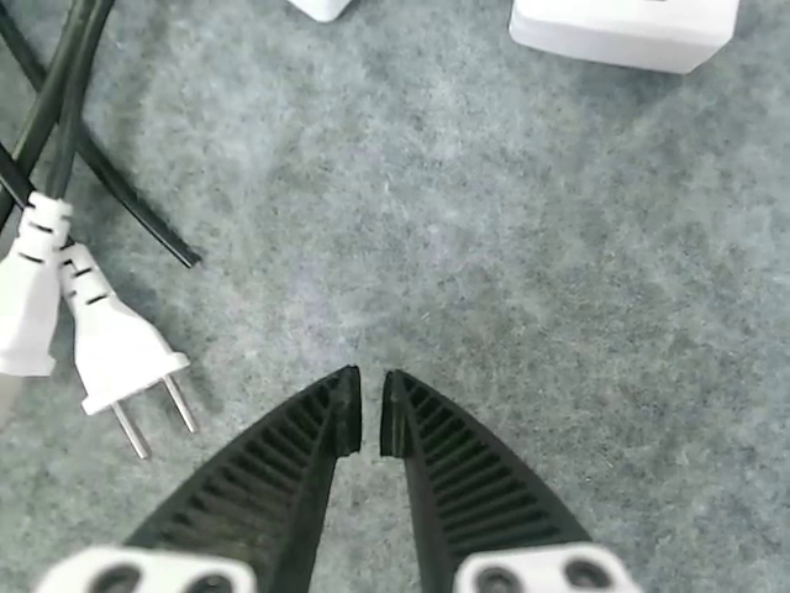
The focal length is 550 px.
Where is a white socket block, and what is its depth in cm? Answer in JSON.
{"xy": [623, 26], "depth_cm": 12.8}
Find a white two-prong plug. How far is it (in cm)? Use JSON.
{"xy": [120, 360], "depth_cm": 13.1}
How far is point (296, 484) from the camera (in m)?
0.091
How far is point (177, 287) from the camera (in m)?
0.142
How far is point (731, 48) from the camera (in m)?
0.152
